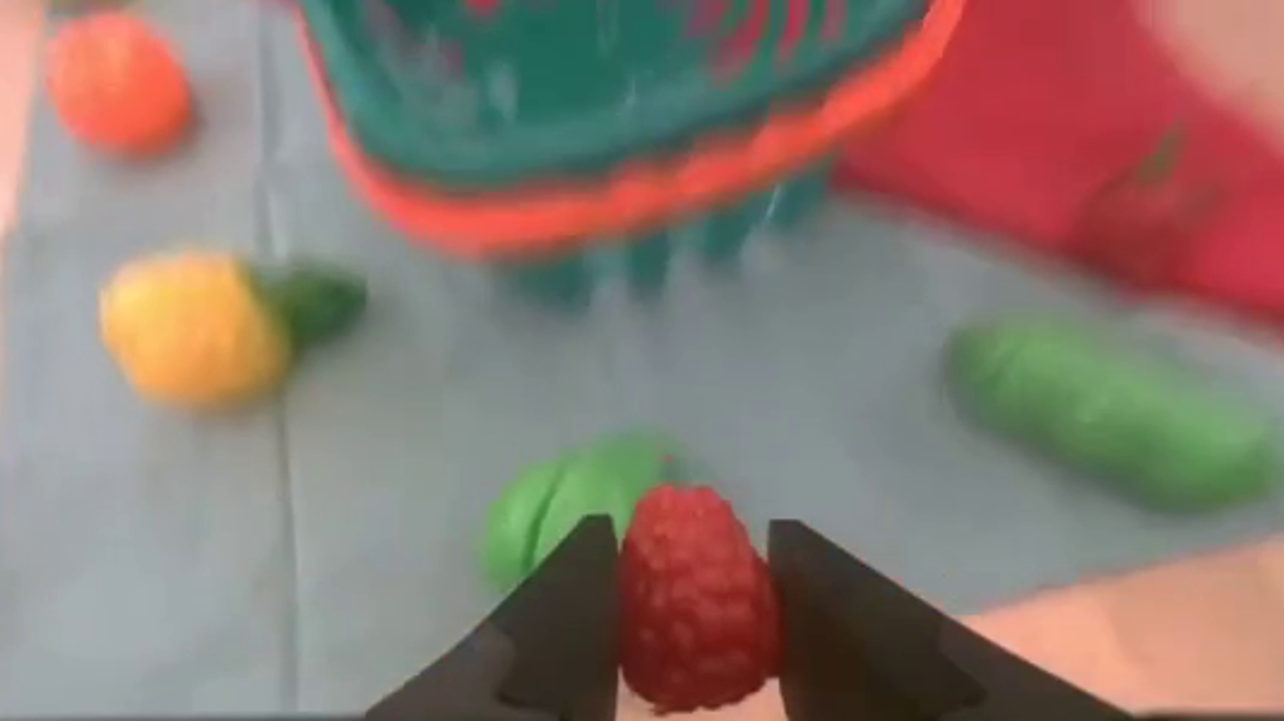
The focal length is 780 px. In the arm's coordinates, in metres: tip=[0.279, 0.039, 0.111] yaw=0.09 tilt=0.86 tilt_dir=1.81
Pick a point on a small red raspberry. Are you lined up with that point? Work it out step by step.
Small red raspberry: pixel (698, 599)
Where the gripper would land, going straight down: (707, 561)
Offset right in the image ≈ 0.000 m
Offset up in the image ≈ -0.010 m
Image right, in the arm's axes = (cos(yaw), sin(yaw)) = (cos(0.09), sin(0.09)) = (0.996, 0.090)
Image up, in the arm's axes = (-sin(yaw), cos(yaw)) = (-0.090, 0.996)
Move = offset right × image right + offset up × image up = 0.000 × (0.996, 0.090) + (-0.010) × (-0.090, 0.996) = (0.001, -0.010) m
New position = tip + move = (0.279, 0.039) + (0.001, -0.010) = (0.280, 0.029) m
Distance to move = √(0.001² + (-0.010)²) = 0.010 m
Lined up (within 0.02 m)? 0.010 < 0.02, so yes
